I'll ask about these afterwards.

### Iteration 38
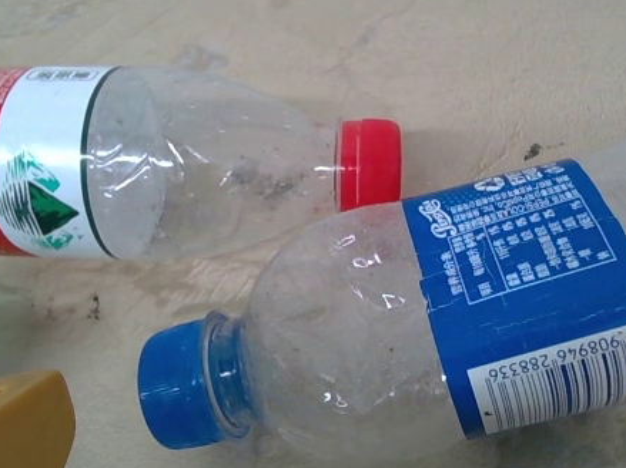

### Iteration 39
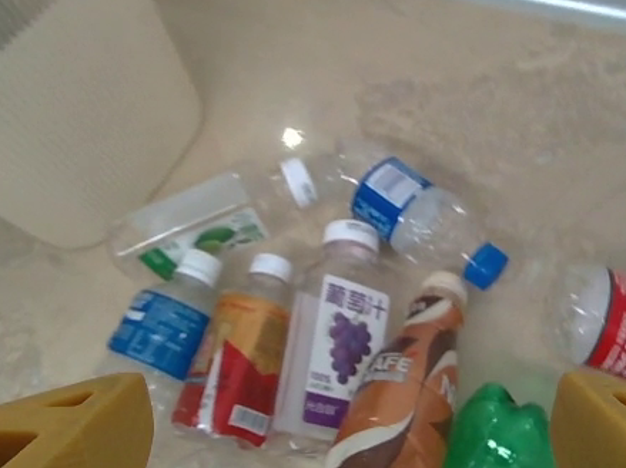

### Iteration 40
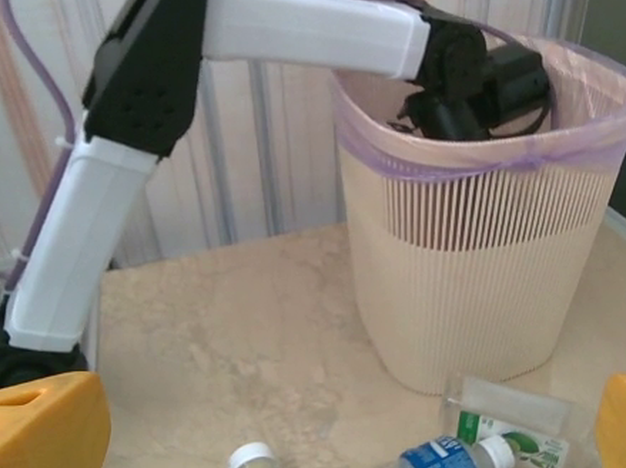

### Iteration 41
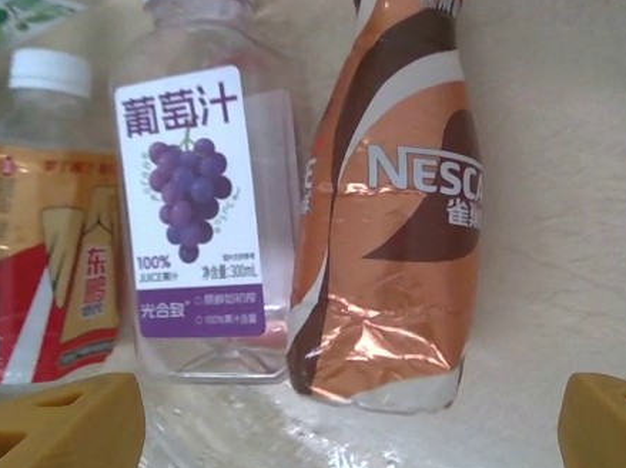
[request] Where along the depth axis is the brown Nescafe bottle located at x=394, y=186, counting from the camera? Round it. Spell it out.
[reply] Sixteen centimetres.
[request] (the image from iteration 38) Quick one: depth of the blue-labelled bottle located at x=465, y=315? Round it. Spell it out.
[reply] Eleven centimetres.
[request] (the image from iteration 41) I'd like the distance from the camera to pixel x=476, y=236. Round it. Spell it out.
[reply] Seventeen centimetres.
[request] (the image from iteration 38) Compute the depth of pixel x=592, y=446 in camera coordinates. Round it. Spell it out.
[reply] Fourteen centimetres.
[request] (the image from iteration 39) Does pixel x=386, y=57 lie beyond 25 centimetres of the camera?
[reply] Yep.
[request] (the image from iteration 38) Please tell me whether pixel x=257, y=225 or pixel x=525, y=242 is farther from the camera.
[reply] Pixel x=257, y=225.
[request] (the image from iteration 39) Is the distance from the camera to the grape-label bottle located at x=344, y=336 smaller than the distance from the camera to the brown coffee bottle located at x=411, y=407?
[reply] Nope.
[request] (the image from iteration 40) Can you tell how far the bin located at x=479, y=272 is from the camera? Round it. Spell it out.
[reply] Forty-eight centimetres.
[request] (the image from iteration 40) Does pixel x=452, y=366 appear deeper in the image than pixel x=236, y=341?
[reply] Nope.
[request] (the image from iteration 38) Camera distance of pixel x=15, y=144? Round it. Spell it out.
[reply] Sixteen centimetres.
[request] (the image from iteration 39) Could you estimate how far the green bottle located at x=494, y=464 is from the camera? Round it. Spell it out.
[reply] Thirty-one centimetres.
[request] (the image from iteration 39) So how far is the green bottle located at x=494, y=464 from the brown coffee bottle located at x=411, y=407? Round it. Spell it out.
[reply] Six centimetres.
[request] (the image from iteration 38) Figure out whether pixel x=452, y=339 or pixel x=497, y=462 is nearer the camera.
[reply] Pixel x=452, y=339.
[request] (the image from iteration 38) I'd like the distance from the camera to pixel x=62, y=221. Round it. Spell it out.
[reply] Sixteen centimetres.
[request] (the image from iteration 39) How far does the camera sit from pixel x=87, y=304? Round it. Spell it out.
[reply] Forty-eight centimetres.
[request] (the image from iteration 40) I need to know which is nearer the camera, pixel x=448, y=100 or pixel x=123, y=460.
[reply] Pixel x=448, y=100.
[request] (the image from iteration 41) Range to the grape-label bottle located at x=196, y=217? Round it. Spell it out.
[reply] Twenty centimetres.
